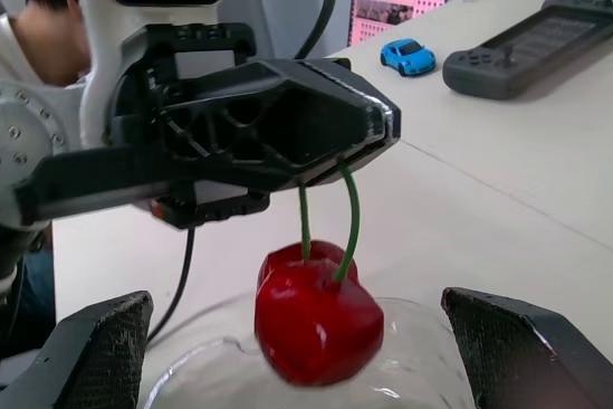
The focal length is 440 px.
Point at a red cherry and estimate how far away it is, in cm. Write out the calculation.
Pixel: (317, 324)
Edge pixels: (267, 278), (359, 370)
Span in the image = √((359 - 267)² + (370 - 278)²) = 130 px
Actual span ≈ 2.8 cm
Depth = focal length · actual span / span in the image = 440 · 2.8 / 130 = 9.5 cm
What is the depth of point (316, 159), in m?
0.088
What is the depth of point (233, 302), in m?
0.345
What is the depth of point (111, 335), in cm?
7.8
